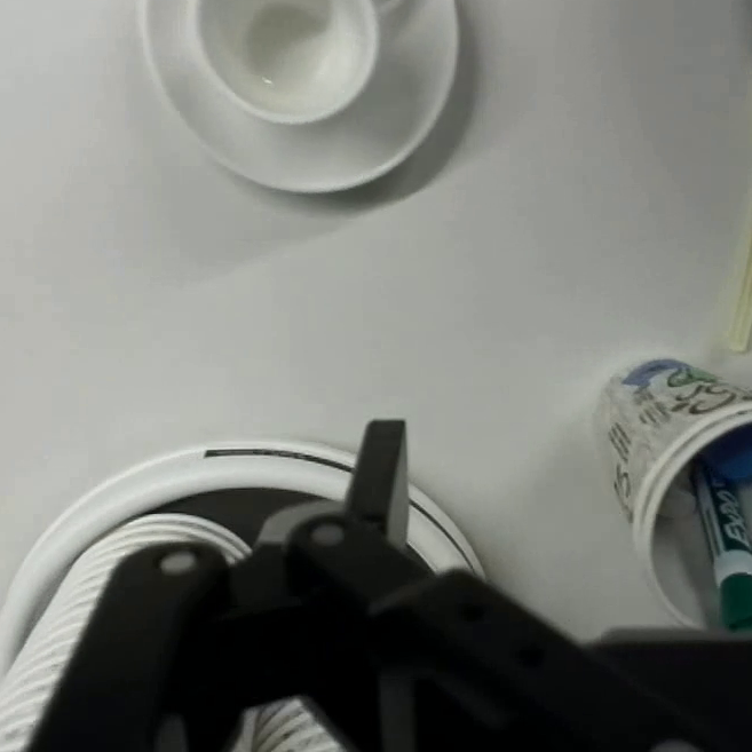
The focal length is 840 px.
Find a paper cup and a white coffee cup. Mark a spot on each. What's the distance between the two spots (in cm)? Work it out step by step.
Paper cup: at (673, 406), depth ≈ 32.3 cm
White coffee cup: at (286, 4), depth ≈ 31.9 cm
Difference in the image plane ≈ 21.3 cm
Depth difference = 32.3 - 31.9 = 0.4 cm
Total distance = sqrt(difference in the image plane^2 + depth difference^2) = sqrt(21.3^2 + 0.4^2) = 21.3 cm
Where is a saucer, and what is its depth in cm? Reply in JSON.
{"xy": [327, 155], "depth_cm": 33.7}
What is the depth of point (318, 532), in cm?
11.5
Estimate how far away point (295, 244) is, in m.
0.36
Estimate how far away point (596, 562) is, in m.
0.41
